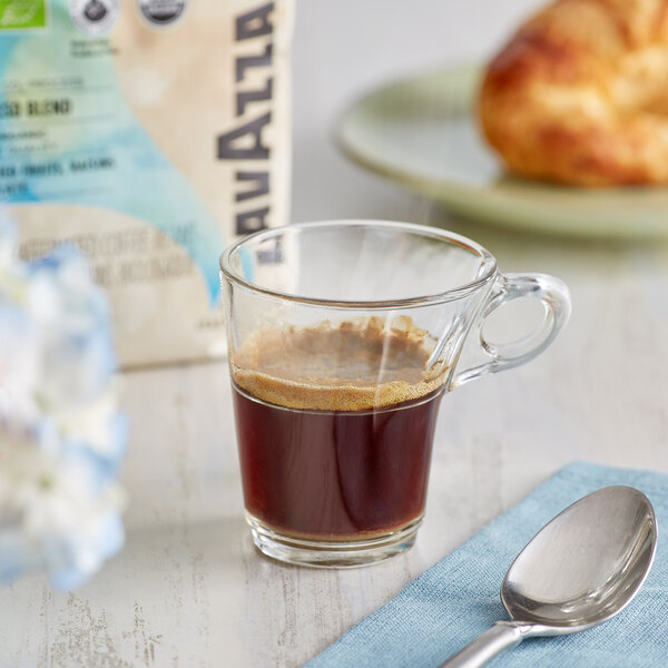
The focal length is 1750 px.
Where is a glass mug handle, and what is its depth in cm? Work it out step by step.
Location: (531, 340)
Edges: (453, 387), (557, 278)
Apparent size = sqrt((557 - 453)^2 + (387 - 278)^2) = 151 px
True size: about 3.6 cm
Depth = focal length * true size / apparent size = 1750 * 3.6 / 151 = 41.7 cm
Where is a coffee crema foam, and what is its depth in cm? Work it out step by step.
Location: (337, 365)
Edges: (233, 367), (442, 365)
Apparent size = sqrt((442 - 233)^2 + (367 - 365)^2) = 209 px
True size: about 4.7 cm
Depth = focal length * true size / apparent size = 1750 * 4.7 / 209 = 39.4 cm
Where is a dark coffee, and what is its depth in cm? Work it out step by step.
Location: (335, 431)
Edges: (326, 538), (344, 324)
Apparent size = sqrt((344 - 326)^2 + (538 - 324)^2) = 215 px
True size: about 4.9 cm
Depth = focal length * true size / apparent size = 1750 * 4.9 / 215 = 39.9 cm
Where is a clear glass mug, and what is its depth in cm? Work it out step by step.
Location: (357, 374)
Edges: (277, 558), (421, 227)
Apparent size = sqrt((421 - 277)^2 + (558 - 227)^2) = 361 px
True size: about 8.2 cm
Depth = focal length * true size / apparent size = 1750 * 8.2 / 361 = 39.8 cm
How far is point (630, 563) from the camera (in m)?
0.387
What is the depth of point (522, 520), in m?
0.419
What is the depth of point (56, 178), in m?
0.487
